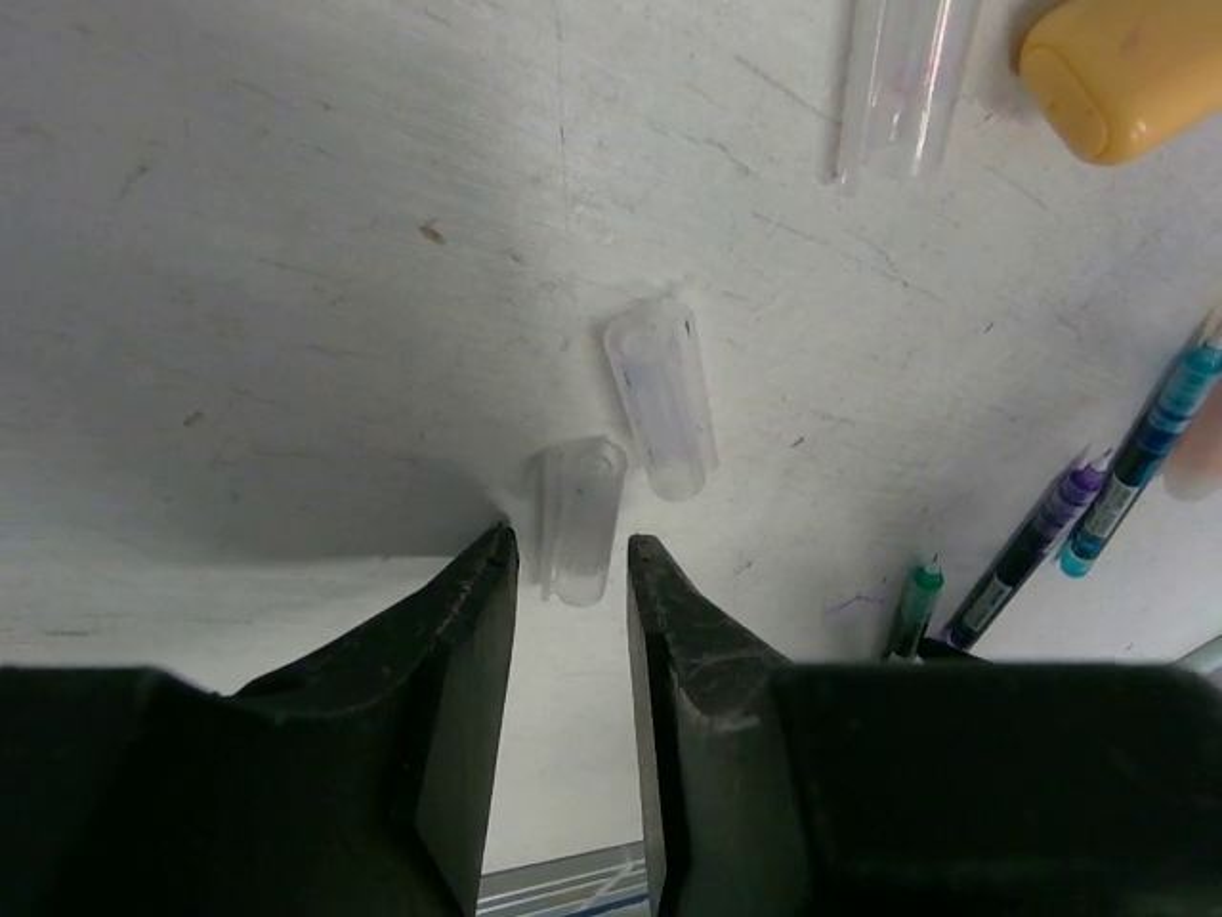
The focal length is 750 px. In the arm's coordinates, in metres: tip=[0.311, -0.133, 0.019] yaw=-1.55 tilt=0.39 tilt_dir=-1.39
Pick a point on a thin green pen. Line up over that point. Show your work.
Thin green pen: pixel (923, 591)
Going straight down, the gripper lands at: (564, 538)
Offset right in the image ≈ 0.116 m
Offset up in the image ≈ -0.081 m
Image right, in the arm's axes = (cos(yaw), sin(yaw)) = (cos(-1.55), sin(-1.55)) = (0.021, -1.000)
Image up, in the arm's axes = (-sin(yaw), cos(yaw)) = (1.000, 0.021)
Move = offset right × image right + offset up × image up = 0.116 × (0.021, -1.000) + (-0.081) × (1.000, 0.021) = (-0.079, -0.118) m
Target = tip + move = (0.311, -0.133) + (-0.079, -0.118) = (0.232, -0.251) m
Distance to move = √((-0.079)² + (-0.118)²) = 0.142 m
Lined up before the move (within 0.02 m)? 0.142 ≥ 0.02, so no
